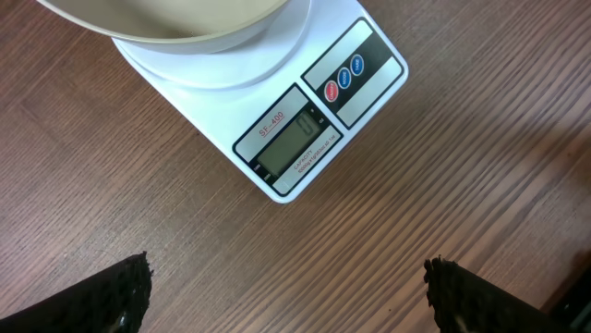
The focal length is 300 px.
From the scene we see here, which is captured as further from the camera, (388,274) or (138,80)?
(388,274)

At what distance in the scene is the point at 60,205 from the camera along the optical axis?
0.223m

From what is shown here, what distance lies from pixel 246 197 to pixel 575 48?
0.332 m

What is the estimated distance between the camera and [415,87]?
10.13 inches

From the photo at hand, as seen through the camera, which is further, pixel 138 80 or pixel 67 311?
pixel 138 80

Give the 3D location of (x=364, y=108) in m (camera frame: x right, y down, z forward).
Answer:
(0.053, -0.046, 0.234)

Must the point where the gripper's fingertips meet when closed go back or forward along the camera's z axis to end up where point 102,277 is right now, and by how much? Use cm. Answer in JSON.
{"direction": "back", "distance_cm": 2.2}

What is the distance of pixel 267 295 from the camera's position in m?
0.248

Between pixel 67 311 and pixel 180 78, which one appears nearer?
pixel 67 311

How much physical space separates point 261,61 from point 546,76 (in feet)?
0.867

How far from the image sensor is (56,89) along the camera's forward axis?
0.220 m

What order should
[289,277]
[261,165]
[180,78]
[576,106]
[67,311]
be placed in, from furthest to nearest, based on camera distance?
1. [576,106]
2. [289,277]
3. [261,165]
4. [180,78]
5. [67,311]

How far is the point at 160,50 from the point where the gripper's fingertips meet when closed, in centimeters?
12.2

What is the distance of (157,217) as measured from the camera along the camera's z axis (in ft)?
0.765

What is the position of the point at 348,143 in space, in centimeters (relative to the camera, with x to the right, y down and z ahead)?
(4.4, -2.0, 25.1)

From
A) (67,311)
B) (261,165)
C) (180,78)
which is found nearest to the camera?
(67,311)

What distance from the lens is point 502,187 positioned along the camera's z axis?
273 millimetres

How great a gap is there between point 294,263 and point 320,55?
0.545 feet

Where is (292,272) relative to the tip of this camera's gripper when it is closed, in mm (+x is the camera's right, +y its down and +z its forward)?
(-2, 54, 154)

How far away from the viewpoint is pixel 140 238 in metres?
0.232

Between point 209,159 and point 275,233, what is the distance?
80 mm

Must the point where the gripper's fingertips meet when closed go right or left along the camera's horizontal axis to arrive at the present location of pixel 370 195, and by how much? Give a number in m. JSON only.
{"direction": "right", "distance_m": 0.064}

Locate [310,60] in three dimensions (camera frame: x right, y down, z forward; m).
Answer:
(0.011, -0.079, 0.221)

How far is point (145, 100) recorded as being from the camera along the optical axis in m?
0.228

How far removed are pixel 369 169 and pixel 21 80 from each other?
0.273 meters

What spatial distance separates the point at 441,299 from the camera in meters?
0.093

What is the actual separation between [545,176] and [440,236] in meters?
0.119
